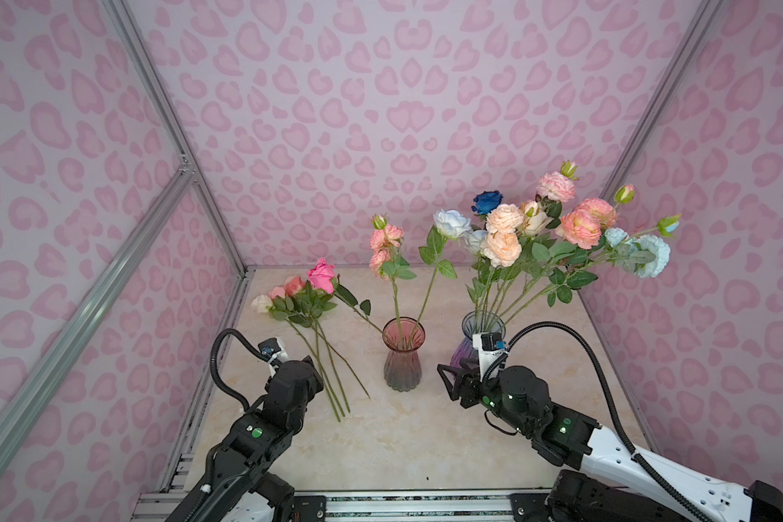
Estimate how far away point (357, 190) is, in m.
1.043
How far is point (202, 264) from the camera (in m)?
1.052
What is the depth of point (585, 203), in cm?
66.5
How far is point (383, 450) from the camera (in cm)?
84.2
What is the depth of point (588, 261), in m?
0.666
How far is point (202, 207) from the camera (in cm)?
103.7
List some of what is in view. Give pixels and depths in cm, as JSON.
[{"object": "pink carnation double stem", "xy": [552, 188], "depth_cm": 67.6}, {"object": "peach rose stem", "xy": [502, 248], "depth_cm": 66.6}, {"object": "pink green carnation stem", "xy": [586, 226], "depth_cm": 60.5}, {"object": "dark blue artificial rose", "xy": [484, 202], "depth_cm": 76.1}, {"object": "diagonal aluminium frame bar", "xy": [180, 182], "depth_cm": 88.6}]
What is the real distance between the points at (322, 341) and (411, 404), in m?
0.322
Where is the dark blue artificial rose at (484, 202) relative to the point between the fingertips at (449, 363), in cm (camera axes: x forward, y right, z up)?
1.3, 7.9, 35.1
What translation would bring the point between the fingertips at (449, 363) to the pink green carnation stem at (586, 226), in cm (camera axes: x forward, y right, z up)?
-14.3, 21.4, 26.8
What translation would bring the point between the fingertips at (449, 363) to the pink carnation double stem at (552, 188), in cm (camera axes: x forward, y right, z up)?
-7.2, 18.9, 35.7
